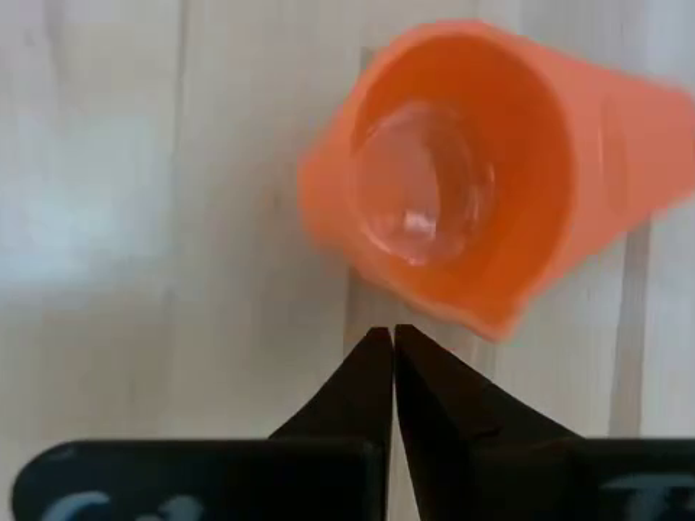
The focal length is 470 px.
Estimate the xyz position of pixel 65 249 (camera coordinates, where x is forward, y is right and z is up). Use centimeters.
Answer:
(10.4, -6.3, 0.2)

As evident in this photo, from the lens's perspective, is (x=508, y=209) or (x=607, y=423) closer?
(x=508, y=209)

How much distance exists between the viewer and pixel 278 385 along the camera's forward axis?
4.69 inches

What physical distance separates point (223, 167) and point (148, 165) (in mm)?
17

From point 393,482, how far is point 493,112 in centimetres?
10.1

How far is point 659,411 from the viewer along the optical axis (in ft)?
0.504

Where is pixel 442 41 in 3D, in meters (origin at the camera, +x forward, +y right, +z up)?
(0.098, 0.020, 0.046)

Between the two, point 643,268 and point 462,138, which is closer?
point 462,138

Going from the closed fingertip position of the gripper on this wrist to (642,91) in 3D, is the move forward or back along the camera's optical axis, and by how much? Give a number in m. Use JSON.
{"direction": "forward", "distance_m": 0.021}

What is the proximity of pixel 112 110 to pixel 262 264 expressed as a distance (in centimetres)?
4.8

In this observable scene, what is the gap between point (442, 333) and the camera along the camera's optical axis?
13.1 centimetres

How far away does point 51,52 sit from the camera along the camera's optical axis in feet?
0.332

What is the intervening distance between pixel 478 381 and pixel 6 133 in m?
0.108

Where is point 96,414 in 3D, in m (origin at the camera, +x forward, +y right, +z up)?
(0.108, -0.059, -0.036)

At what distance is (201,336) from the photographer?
11.3cm

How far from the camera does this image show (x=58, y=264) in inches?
4.10

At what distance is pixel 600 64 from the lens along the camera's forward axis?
0.138 metres

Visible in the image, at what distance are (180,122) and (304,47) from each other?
0.035 metres

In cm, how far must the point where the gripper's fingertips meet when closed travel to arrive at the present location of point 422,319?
2.2

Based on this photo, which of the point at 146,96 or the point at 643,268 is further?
the point at 643,268

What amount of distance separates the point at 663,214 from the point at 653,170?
0.081ft

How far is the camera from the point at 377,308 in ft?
0.410

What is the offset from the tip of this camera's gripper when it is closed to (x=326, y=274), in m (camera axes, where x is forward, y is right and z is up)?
(0.011, -0.015, 0.017)

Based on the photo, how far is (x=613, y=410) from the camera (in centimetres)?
14.8

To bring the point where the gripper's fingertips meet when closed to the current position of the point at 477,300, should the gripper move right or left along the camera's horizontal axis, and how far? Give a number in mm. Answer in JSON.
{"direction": "right", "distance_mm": 20}
